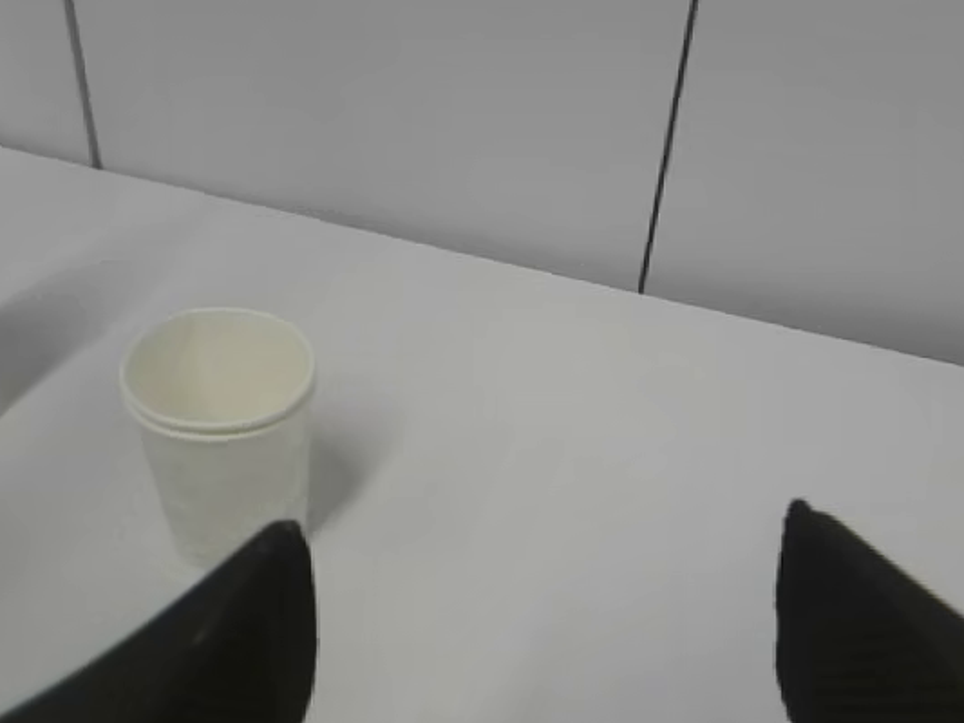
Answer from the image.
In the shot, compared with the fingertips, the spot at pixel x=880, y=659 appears lower.
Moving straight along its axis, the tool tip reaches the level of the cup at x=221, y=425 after 0.166 metres.
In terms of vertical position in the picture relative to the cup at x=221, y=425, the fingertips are further down.
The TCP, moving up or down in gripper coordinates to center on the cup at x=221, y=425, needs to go 0.062 metres down.
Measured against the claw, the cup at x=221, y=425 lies left.
